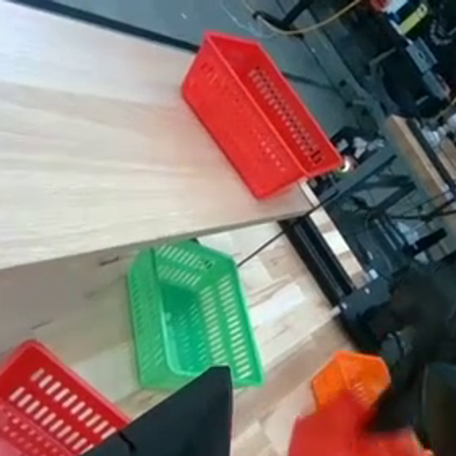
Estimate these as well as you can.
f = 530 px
**Question:** In the photo, is the red basket @ (236, 90) right or left of the orange basket @ (356, 374)?
**Answer:** left

**Question:** If the robot picked up the red basket @ (236, 90), which way would it have to carry it in the image to reach the orange basket @ (356, 374), down or up?
**Answer:** down

**Question:** In comparison to the orange basket @ (356, 374), how is the red basket @ (236, 90) placed relative to the camera: farther or closer?
**Answer:** closer

